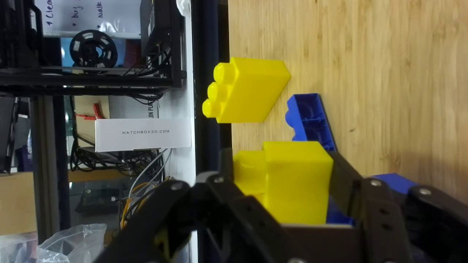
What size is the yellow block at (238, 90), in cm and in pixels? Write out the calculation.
Actual size ~ 10.3 cm
Edge pixels: (208, 88), (280, 94)
Apparent size = sqrt((280 - 208)**2 + (94 - 88)**2) = 72 px
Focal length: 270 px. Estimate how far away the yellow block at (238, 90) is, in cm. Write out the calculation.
Distance = focal length * actual size / apparent size = 270 * 10.3 / 72 = 38.6 cm
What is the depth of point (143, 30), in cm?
90.5
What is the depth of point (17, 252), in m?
1.05
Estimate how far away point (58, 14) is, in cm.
94.6
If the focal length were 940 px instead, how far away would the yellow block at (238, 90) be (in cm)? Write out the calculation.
Distance = focal length * actual size / apparent size = 940 * 10.3 / 72 = 134.5 cm
